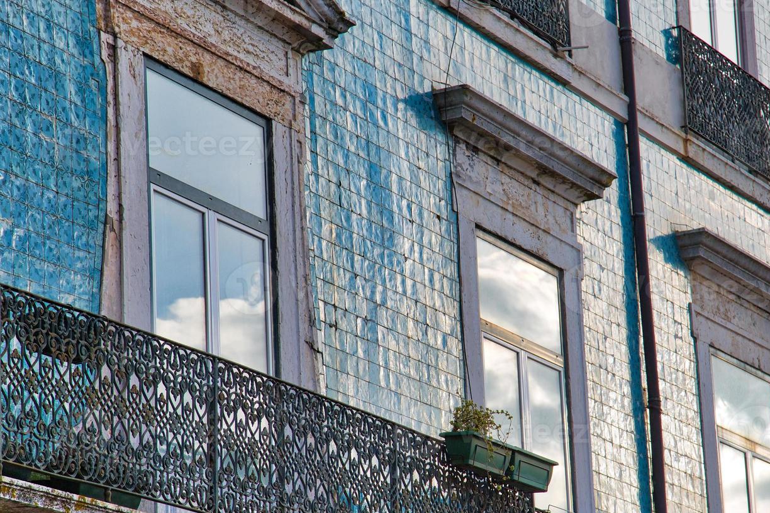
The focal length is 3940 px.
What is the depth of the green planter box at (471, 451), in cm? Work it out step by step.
Opposite edges: (440, 434), (511, 453)
Actual size ≈ 35.6 cm
Size in the image = √((511 - 440)² + (453 - 434)²) = 73 px
Depth = focal length × actual size / size in the image = 3940 × 35.6 / 73 = 1921.4 cm
